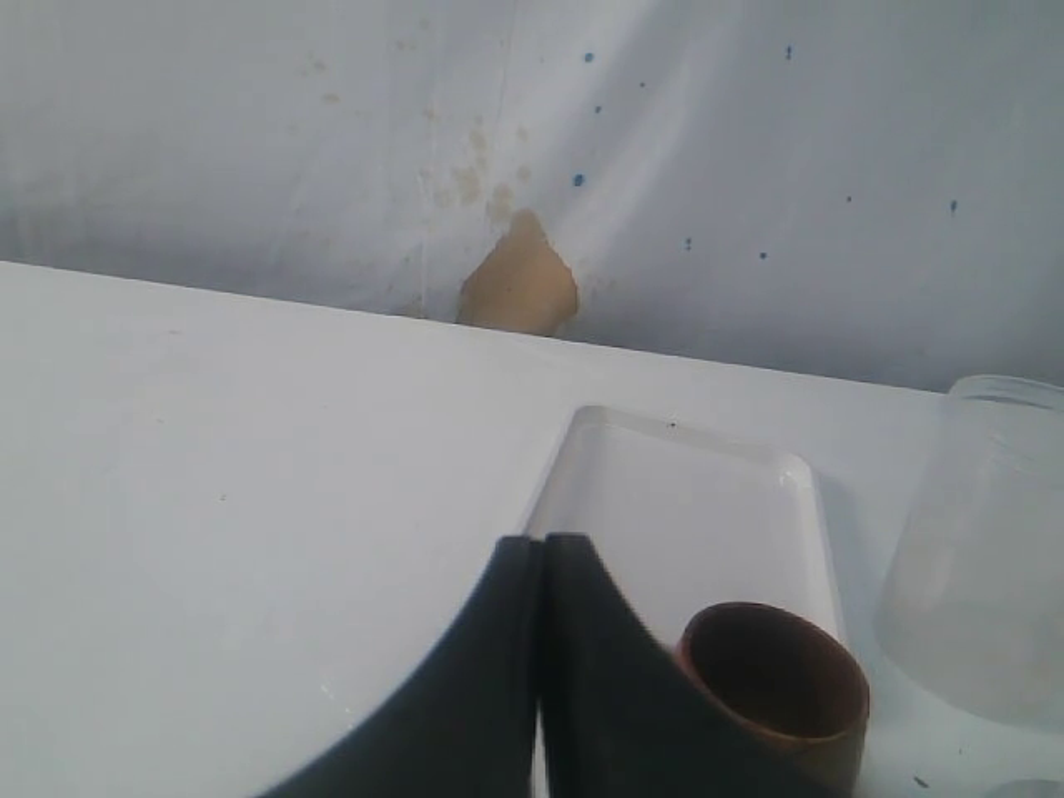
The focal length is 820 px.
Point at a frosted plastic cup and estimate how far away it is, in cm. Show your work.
Location: (970, 622)
Endpoints: (970, 378), (970, 710)
Apparent size = 710 − 378 = 332 px
Physical size ≈ 16.4 cm
Depth = focal length × physical size / apparent size = 820 × 16.4 / 332 = 40.5 cm
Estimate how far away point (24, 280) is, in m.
0.712
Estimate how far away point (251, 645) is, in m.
0.377
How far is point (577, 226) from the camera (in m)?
0.755
